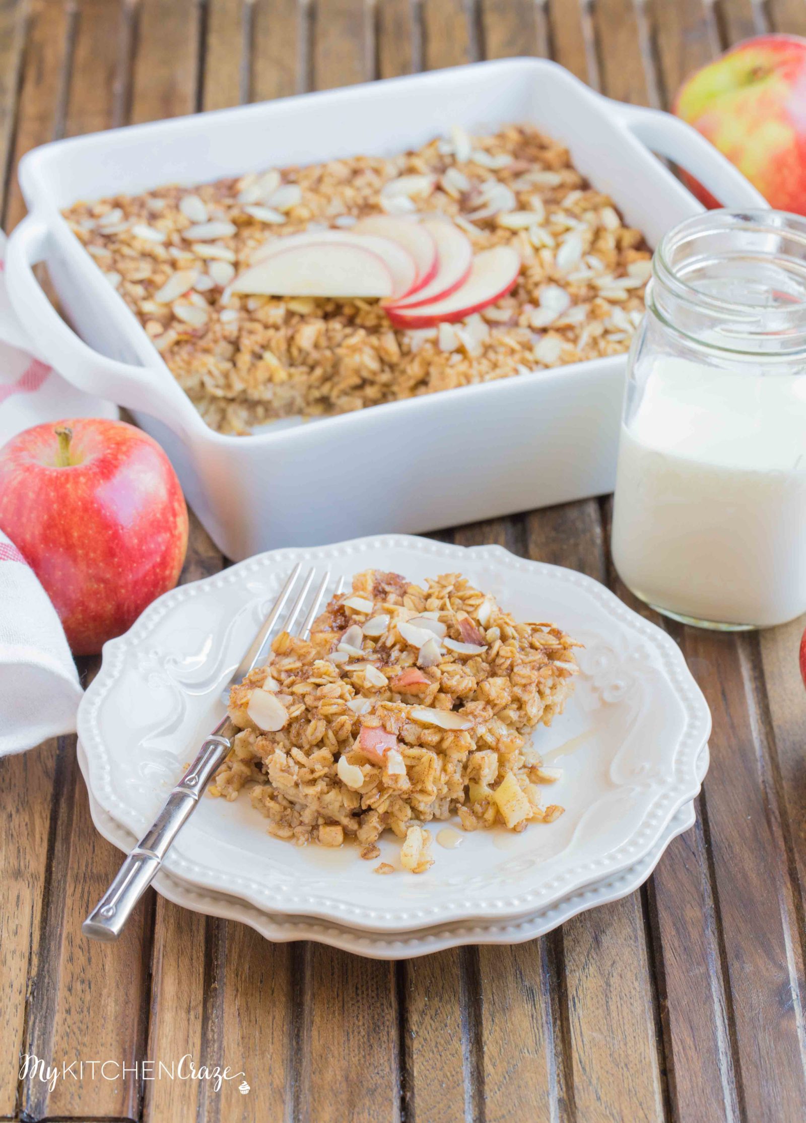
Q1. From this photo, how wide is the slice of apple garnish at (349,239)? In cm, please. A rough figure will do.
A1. I'd say 3 centimetres.

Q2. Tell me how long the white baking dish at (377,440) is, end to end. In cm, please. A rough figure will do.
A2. Around 29 centimetres, longest side.

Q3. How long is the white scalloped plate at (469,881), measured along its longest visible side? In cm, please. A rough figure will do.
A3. About 20 centimetres.

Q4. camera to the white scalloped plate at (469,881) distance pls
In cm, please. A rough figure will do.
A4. That's 59 centimetres.

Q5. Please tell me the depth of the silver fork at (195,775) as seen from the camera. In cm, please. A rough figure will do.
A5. Estimated at 61 centimetres.

